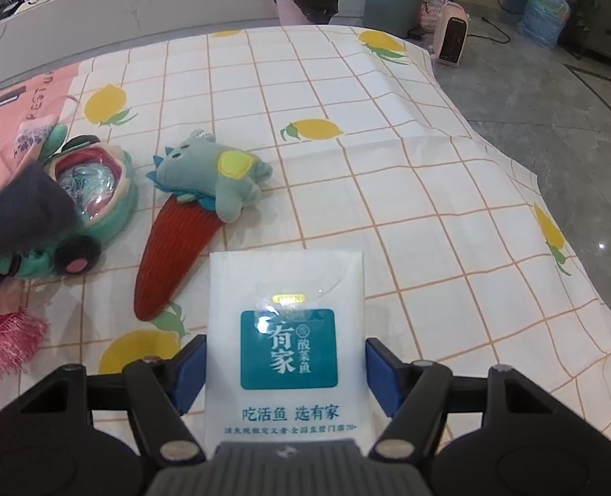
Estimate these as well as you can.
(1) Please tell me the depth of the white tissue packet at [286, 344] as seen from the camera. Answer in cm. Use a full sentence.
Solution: Relative to the camera, the white tissue packet at [286, 344] sits at a depth of 12.2 centimetres.
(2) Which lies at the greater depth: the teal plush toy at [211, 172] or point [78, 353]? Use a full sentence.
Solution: Out of the teal plush toy at [211, 172] and point [78, 353], the one further from the camera is the teal plush toy at [211, 172].
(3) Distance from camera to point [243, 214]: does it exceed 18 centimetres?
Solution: yes
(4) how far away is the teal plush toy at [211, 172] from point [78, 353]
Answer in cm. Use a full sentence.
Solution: Taking depth into account, point [78, 353] and the teal plush toy at [211, 172] are 13.9 centimetres apart.
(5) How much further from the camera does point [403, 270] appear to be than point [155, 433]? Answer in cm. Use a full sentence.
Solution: In this image, point [403, 270] is behind point [155, 433] by roughly 17.0 centimetres.
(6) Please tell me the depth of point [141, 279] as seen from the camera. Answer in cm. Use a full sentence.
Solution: In this image, the depth of point [141, 279] is roughly 19.6 centimetres.
